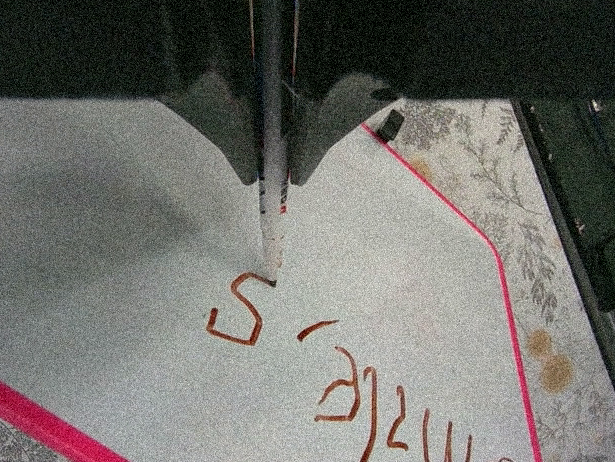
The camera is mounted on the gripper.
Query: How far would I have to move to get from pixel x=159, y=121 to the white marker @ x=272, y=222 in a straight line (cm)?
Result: About 9.0 centimetres
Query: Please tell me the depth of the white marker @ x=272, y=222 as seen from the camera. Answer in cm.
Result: About 15.2 centimetres
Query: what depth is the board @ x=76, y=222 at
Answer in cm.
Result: About 14.2 centimetres
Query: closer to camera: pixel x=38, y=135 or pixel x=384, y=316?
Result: Pixel x=38, y=135
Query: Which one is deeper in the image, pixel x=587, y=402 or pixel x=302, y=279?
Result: Pixel x=587, y=402
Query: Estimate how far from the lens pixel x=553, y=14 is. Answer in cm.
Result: About 3.2 centimetres
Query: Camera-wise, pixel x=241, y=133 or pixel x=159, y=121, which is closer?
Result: Pixel x=241, y=133
